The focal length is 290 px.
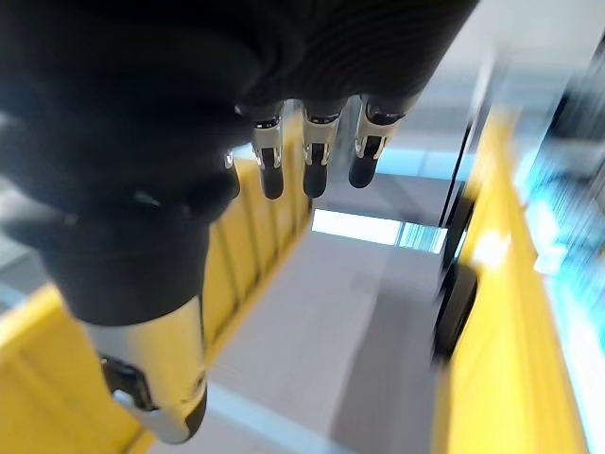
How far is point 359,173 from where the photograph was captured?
0.16 m

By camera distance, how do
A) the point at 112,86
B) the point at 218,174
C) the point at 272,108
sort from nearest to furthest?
the point at 112,86 < the point at 218,174 < the point at 272,108

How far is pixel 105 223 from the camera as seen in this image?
2.44 inches

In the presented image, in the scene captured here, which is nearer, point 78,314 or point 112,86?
point 112,86

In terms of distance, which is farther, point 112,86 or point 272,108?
point 272,108

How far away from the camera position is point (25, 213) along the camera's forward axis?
5.9 centimetres

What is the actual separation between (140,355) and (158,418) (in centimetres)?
3.2

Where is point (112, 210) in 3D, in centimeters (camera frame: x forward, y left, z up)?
(6.1, 3.9, 0.6)

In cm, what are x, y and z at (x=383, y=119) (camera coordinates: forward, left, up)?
(11.4, -3.5, 4.7)

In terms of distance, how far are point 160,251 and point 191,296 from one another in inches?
0.83

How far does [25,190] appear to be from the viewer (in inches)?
2.22

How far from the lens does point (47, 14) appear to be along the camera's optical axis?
3.7cm

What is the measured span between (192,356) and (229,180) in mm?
65

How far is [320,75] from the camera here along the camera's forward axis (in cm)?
6.2

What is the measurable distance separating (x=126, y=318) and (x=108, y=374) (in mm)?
34

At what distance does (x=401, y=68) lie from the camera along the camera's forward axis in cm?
7.0

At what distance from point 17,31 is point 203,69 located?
0.03 meters

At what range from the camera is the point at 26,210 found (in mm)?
59

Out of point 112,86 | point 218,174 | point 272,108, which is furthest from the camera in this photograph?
point 272,108

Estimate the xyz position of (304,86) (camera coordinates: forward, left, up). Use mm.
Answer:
(67, -3, 35)

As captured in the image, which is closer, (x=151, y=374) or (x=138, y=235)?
(x=138, y=235)

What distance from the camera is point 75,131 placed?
1.99 inches

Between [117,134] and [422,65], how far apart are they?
73 millimetres
